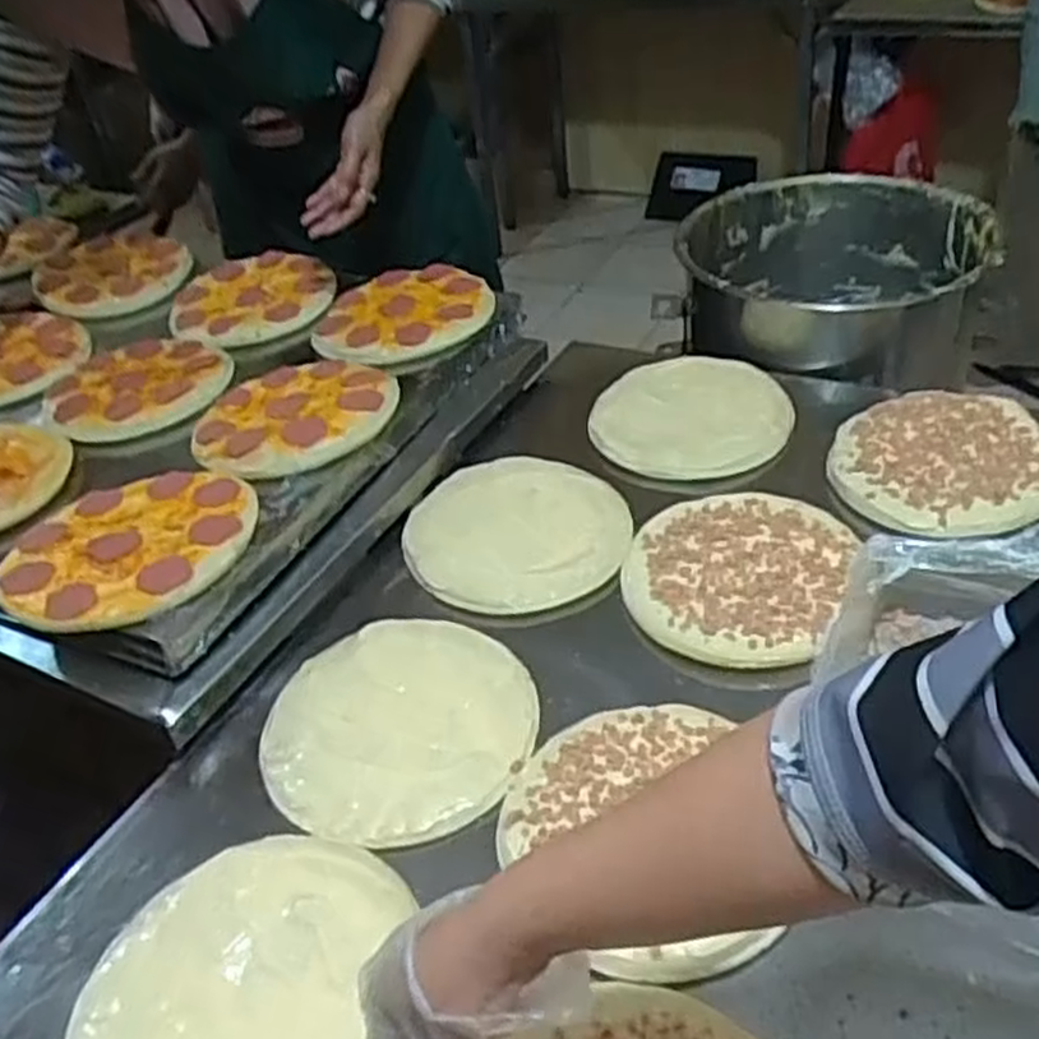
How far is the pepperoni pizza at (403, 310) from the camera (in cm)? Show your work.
Edges: (310, 336), (496, 299)
Physical span: about 20.8 cm
Span in pixels = sqrt((496 - 310)^2 + (336 - 299)^2) = 190 px
Focal length: about 960 px
Depth = focal length * physical span / span in pixels = 960 * 20.8 / 190 = 105.1 cm
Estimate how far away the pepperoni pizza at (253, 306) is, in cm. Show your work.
Edges: (169, 321), (336, 281)
Physical span: about 20.6 cm
Span in pixels = sqrt((336 - 169)^2 + (321 - 281)^2) = 172 px
Depth = focal length * physical span / span in pixels = 960 * 20.6 / 172 = 115.0 cm
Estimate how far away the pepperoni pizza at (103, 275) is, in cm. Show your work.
Edges: (34, 296), (192, 257)
Physical span: about 20.7 cm
Span in pixels = sqrt((192 - 34)^2 + (296 - 257)^2) = 163 px
Depth = focal length * physical span / span in pixels = 960 * 20.7 / 163 = 121.9 cm
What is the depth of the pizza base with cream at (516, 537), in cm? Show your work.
Edges: (401, 537), (633, 537)
Physical span: about 21.0 cm
Span in pixels = 633 - 401 = 232 px
Depth = focal length * physical span / span in pixels = 960 * 21.0 / 232 = 86.9 cm
